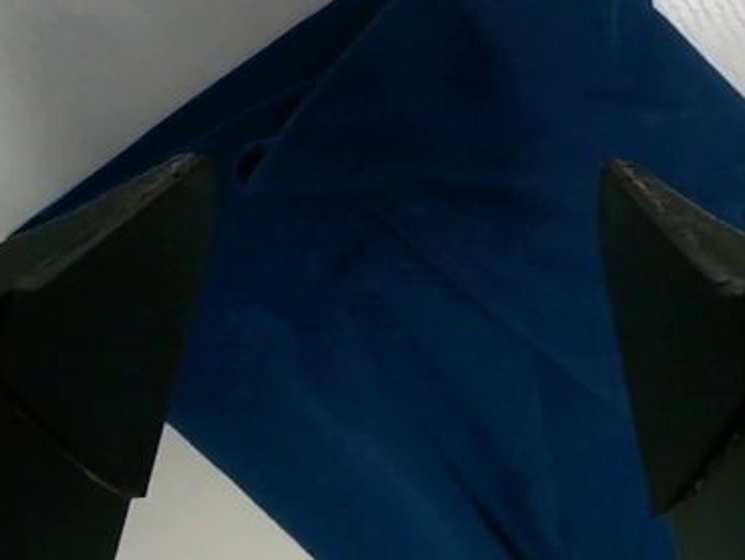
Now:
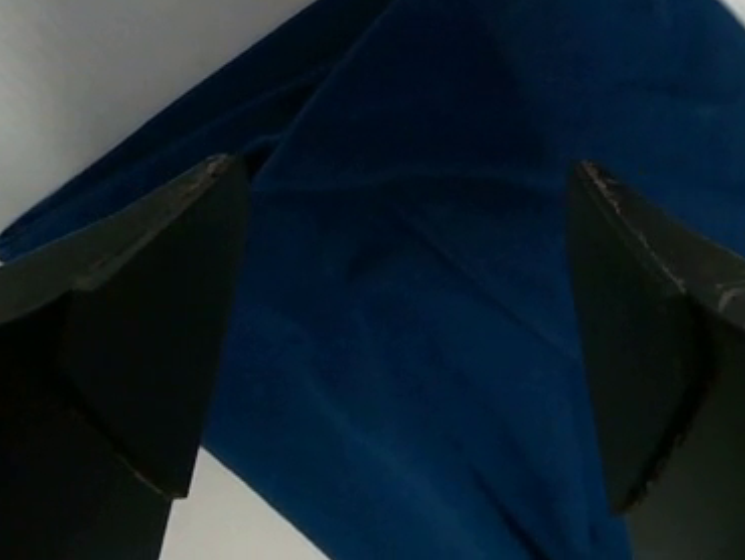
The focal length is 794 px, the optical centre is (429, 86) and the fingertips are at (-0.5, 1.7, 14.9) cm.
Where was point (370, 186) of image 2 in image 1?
[352, 189]
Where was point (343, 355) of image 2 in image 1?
[327, 352]
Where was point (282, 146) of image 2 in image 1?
[274, 148]
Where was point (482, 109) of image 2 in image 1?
[453, 118]
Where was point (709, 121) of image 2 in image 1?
[656, 127]
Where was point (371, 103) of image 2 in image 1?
[352, 113]
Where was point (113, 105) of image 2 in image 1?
[115, 115]
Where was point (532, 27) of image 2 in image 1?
[498, 42]
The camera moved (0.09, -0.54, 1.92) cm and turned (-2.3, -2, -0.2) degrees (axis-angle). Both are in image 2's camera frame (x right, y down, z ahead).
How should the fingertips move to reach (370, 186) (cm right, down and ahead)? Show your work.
Match in image 1: (352, 189)
Lens distortion: small
With the camera's turn undone = (352, 189) rotated by (2.3, 2, 0.2) degrees = (380, 156)
Parallax in y = 156 − 186 = -30 px
Pixels from centre = 156 − 86 = 70 px
Depth = (focal length × move down − pixels from centre × move ahead) / parallax = (794 × (-0.54) − 70 × 1.92) / (-30) = (-428.76 − 134.4) / (-30) = -563.16 / (-30) = 18.8 cm
Right of the camera = (x − centre x) × depth / focal length = (370 − 429) × 18.8 / 794 = -1.4 cm
Down from the camera = (y − centre y) × depth / focal length = (186 − 86) × 18.8 / 794 = 2.4 cm
Offset = (right, down, depth) − fingertips = (-1.4, 2.4, 18.8) − (-0.5, 1.7, 14.9) = (-0.9, 0.7, 3.9) cm
Between the fingers? no
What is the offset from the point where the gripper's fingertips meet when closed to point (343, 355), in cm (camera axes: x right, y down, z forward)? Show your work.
Match in image 1: (327, 352)
Lens distortion: small
With the camera's turn undone = (327, 352) rotated by (2.3, 2, 0.2) degrees = (355, 316)
Parallax in y = 316 − 355 = -39 px
Pixels from centre = 316 − 86 = 230 px
Depth = (focal length × move down − pixels from centre × move ahead) / parallax = (794 × (-0.54) − 230 × 1.92) / (-39) = (-428.76 − 441.6) / (-39) = -870.36 / (-39) = 22.3 cm
Right of the camera = (x − centre x) × depth / focal length = (343 − 429) × 22.3 / 794 = -2.4 cm
Down from the camera = (y − centre y) × depth / focal length = (355 − 86) × 22.3 / 794 = 7.6 cm
Offset = (right, down, depth) − fingertips = (-2.4, 7.6, 22.3) − (-0.5, 1.7, 14.9) = (-1.9, 5.9, 7.4) cm
Between the fingers? no
